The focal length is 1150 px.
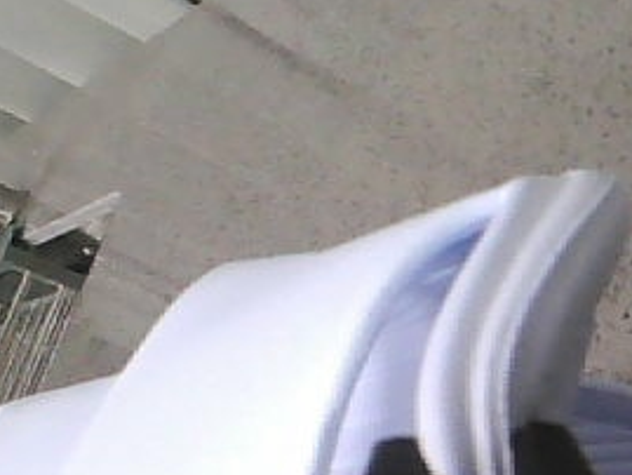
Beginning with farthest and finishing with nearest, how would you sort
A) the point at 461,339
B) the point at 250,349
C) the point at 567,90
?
the point at 567,90 > the point at 250,349 > the point at 461,339

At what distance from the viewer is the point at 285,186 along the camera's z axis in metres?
0.634

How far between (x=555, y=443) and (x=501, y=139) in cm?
36.6

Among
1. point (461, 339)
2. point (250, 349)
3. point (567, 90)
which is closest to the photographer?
point (461, 339)

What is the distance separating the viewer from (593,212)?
0.124m

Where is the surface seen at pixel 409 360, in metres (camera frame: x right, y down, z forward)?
(0.011, 0.015, 0.138)

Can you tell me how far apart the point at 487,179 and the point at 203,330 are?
11.91 inches

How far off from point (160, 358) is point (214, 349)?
0.050 ft

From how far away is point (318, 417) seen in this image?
0.137 meters

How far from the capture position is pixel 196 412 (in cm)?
16.2

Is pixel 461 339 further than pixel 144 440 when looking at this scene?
No

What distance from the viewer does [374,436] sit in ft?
0.446

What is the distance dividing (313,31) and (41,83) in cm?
55.1

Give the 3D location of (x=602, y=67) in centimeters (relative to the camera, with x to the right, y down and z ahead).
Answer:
(10.9, -6.5, 43.0)

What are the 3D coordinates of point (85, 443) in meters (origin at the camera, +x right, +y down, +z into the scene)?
(-0.034, 0.031, 0.182)

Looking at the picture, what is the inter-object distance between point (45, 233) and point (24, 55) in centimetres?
20.8

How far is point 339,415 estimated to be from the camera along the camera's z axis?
0.444 ft

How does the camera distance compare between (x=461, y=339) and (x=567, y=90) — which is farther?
(x=567, y=90)

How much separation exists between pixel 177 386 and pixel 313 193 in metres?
0.431

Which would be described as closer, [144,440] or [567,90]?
[144,440]

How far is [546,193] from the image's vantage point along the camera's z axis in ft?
0.418

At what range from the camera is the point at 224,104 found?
785mm

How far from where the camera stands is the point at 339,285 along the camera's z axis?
6.01 inches
